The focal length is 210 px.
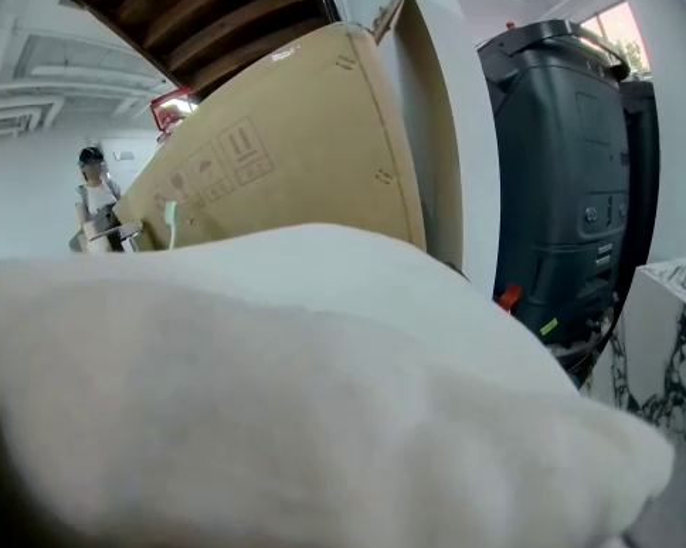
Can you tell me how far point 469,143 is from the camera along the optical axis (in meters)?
0.37

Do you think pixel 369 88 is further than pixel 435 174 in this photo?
No

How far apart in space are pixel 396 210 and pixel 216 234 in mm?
254

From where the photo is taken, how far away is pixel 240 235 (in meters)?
0.28

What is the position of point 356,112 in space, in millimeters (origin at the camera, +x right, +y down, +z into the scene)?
(18, -161, 188)

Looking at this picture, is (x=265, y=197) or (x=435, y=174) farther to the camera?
(x=435, y=174)

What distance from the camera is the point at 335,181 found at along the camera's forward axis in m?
0.23

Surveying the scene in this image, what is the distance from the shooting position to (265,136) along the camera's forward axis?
203mm

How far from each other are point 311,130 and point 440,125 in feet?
1.24

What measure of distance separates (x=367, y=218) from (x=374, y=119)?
0.357 feet

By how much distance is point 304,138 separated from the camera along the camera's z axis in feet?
0.67

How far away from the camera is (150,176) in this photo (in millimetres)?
233

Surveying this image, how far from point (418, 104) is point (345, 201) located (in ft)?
1.57

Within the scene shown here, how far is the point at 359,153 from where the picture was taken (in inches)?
8.37

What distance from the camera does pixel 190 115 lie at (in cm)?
18.5

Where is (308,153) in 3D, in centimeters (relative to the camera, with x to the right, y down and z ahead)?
(-3.4, -13.2, 21.4)

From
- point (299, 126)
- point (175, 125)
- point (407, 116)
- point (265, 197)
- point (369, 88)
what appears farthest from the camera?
point (407, 116)

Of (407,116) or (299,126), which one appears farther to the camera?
(407,116)

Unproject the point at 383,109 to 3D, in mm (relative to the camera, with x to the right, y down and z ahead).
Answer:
(45, -163, 186)

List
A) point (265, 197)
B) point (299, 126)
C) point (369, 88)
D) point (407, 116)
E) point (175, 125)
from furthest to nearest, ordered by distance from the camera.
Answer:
1. point (407, 116)
2. point (175, 125)
3. point (265, 197)
4. point (299, 126)
5. point (369, 88)

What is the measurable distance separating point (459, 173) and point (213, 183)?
0.45 m

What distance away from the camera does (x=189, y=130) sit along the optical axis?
0.20 metres

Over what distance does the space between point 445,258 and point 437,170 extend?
231 millimetres
